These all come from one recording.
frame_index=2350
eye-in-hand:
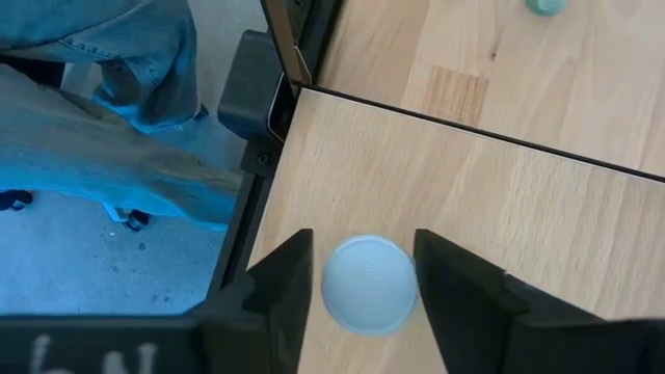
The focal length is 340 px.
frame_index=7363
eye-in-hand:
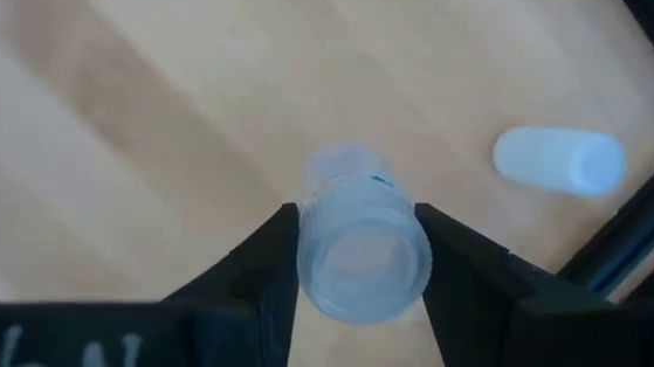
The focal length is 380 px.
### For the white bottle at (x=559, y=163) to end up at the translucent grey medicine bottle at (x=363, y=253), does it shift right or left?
left

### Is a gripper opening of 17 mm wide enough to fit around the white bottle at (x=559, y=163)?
no

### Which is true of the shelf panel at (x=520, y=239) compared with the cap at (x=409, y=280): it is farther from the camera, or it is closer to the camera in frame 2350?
farther

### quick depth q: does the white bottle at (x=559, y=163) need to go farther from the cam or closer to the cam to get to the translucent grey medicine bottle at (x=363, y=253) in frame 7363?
closer

